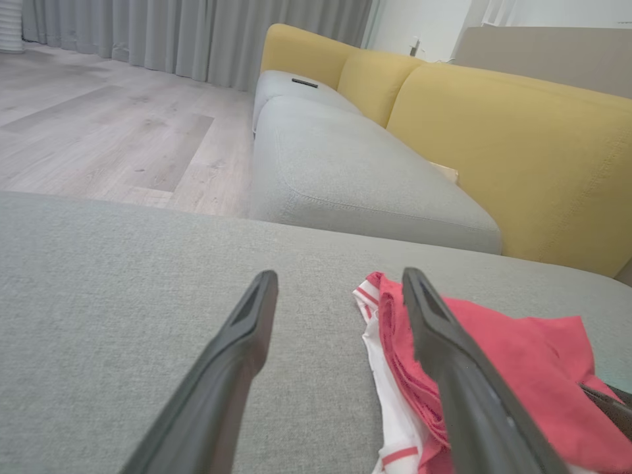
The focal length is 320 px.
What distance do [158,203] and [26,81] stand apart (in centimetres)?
161.7

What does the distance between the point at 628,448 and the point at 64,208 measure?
0.52 m

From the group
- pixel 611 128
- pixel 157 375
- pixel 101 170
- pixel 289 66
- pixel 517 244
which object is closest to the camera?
pixel 157 375

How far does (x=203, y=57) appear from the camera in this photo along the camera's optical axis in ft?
10.80

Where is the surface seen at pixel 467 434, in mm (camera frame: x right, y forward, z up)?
(30, 59, -39)

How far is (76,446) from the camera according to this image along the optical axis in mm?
152

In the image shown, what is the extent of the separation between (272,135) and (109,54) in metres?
3.22

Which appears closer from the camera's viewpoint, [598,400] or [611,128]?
[598,400]

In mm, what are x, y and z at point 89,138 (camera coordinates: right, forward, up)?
(-973, 1435, 423)

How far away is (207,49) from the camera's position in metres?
3.27

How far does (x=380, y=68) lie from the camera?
1.81 metres

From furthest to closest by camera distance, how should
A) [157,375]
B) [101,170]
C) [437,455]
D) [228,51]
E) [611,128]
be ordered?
[228,51], [101,170], [611,128], [157,375], [437,455]

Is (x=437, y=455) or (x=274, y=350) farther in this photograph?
(x=274, y=350)

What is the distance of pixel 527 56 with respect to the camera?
120.6 centimetres

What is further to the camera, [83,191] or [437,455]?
[83,191]

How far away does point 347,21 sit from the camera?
329.3cm

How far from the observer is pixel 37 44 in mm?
3001

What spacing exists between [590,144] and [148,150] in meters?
1.58

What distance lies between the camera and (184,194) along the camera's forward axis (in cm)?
121.0

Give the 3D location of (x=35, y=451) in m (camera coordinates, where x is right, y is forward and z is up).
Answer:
(-0.132, 0.147, -0.101)

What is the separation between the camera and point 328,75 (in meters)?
2.67

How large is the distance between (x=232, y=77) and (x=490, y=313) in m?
3.76

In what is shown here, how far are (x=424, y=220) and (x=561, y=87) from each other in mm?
542
